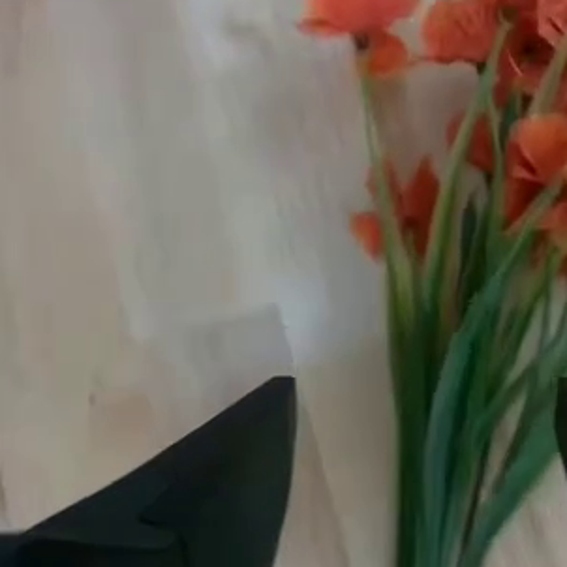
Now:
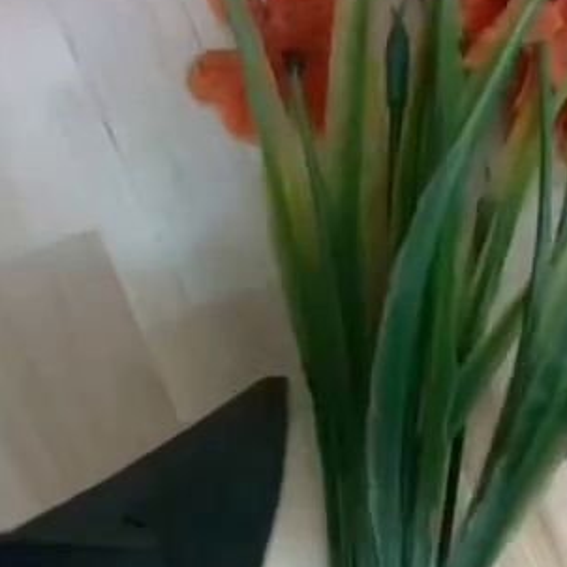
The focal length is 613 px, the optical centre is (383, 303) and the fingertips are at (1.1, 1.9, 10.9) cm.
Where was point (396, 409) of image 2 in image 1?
[445, 429]
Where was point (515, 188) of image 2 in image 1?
[530, 304]
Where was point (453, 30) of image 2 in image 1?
[498, 217]
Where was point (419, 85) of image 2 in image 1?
[478, 241]
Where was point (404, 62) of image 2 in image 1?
[472, 225]
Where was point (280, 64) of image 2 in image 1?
[403, 224]
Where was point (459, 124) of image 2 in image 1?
[497, 265]
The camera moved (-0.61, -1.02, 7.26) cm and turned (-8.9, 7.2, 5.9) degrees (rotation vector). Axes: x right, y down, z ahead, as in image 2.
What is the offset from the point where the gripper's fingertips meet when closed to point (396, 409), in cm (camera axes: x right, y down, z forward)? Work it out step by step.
Same point in image 1: (445, 429)
Lens distortion: small
Without the rotation = (445, 429) rotated by (8.9, -7.2, -5.9) degrees = (375, 329)
Parallax in y = 329 - 409 = -80 px
Pixels from centre = 329 - 303 = 26 px
Depth = (focal length * move down - pixels from centre * move ahead) / parallax = (613 * (-1.02) - 26 * 7.26) / (-80) = (-625.26 - 188.76) / (-80) = -814.02 / (-80) = 10.2 cm
Right of the camera = (x - centre x) * depth / focal length = (396 - 383) * 10.2 / 613 = 0.2 cm
Down from the camera = (y - centre y) * depth / focal length = (409 - 303) * 10.2 / 613 = 1.8 cm
From the fingertips = (right, down, depth) - fingertips = (0.2, 1.8, 10.2) - (1.1, 1.9, 10.9) = (-0.9, -0.1, -0.7) cm
If I closed now, would that point be between the fingertips? yes
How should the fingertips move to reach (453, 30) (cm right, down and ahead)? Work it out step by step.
Same point in image 1: (498, 217)
Lens distortion: small
Without the rotation = (498, 217) rotated by (8.9, -7.2, -5.9) degrees = (408, 111)
Parallax in y = 111 - 30 = 81 px
Pixels from centre = 111 - 303 = -192 px
Depth = (focal length * move down - pixels from centre * move ahead) / parallax = (613 * (-1.02) - (-192) * 7.26) / 81 = (-625.26 - (-1393.92)) / 81 = 768.66 / 81 = 9.5 cm
Right of the camera = (x - centre x) * depth / focal length = (453 - 383) * 9.5 / 613 = 1.1 cm
Down from the camera = (y - centre y) * depth / focal length = (30 - 303) * 9.5 / 613 = -4.2 cm
From the fingertips = (right, down, depth) - fingertips = (1.1, -4.2, 9.5) - (1.1, 1.9, 10.9) = (0.0, -6.1, -1.4) cm
If I closed now, would that point be between the fingertips? no
